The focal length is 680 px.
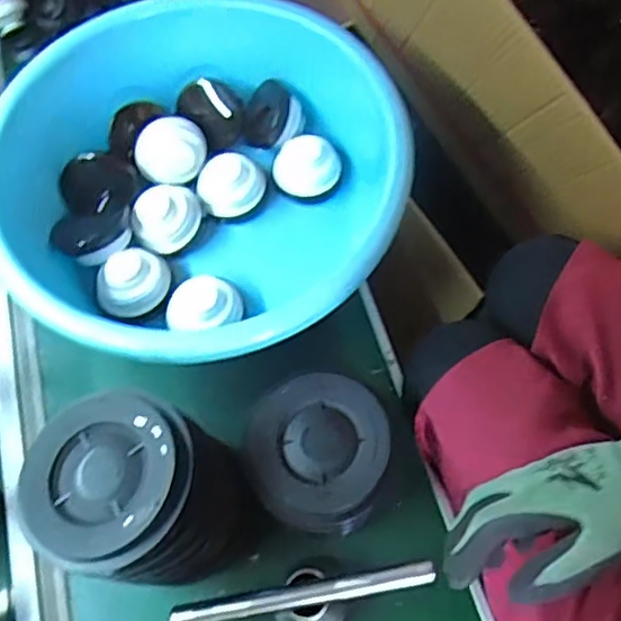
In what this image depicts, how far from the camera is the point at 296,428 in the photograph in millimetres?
543

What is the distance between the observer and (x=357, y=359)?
0.660m

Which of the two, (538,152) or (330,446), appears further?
(538,152)

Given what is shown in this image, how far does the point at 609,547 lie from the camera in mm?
390

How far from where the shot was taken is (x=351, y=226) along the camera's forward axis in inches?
28.86

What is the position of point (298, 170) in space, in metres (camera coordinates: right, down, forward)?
(-0.012, -0.148, 0.713)

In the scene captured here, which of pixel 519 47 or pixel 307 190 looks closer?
pixel 519 47

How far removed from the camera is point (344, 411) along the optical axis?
0.550m

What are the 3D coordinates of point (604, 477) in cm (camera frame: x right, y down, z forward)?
(17.7, 10.0, 39.9)

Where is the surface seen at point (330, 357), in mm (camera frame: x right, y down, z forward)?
(20, 44, 650)

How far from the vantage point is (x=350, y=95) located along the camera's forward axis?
2.235ft

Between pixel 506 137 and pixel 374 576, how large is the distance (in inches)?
18.16

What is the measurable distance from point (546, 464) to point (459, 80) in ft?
1.443

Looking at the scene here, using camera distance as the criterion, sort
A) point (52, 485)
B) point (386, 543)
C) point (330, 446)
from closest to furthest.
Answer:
point (52, 485)
point (330, 446)
point (386, 543)

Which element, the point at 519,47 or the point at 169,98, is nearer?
the point at 519,47

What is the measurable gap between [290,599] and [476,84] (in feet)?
1.693

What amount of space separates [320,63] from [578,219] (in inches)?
12.37

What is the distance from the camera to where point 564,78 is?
1.847 ft

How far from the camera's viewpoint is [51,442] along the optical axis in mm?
488

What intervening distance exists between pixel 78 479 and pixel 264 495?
0.134 meters

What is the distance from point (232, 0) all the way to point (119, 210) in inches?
9.18

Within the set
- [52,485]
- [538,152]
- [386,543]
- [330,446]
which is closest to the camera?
[52,485]

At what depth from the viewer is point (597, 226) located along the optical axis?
2.210 feet
